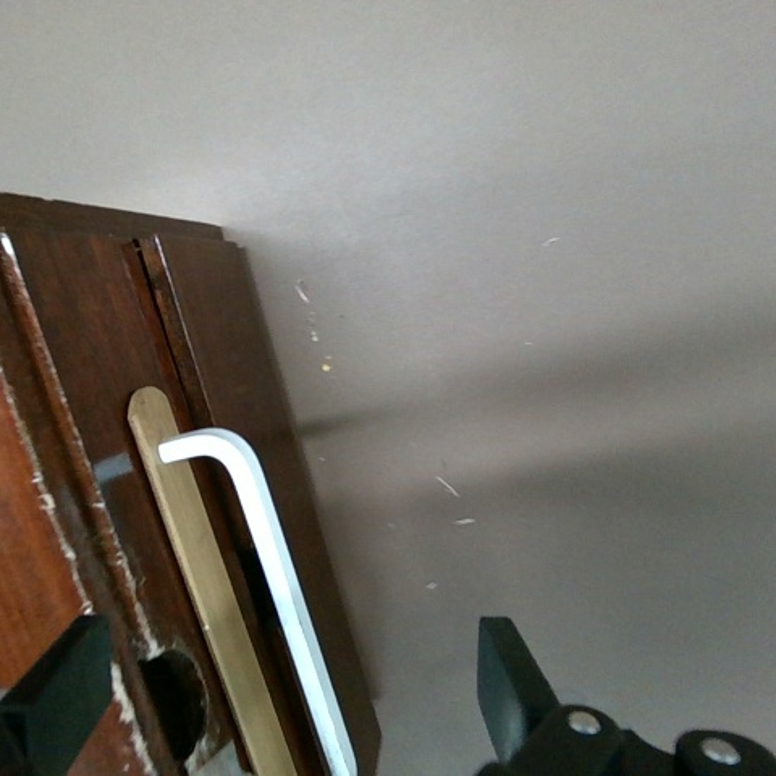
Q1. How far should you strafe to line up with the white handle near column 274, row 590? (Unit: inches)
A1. Something like 0.4 in to the left.

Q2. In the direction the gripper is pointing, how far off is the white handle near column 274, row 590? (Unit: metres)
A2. Approximately 0.054 m.

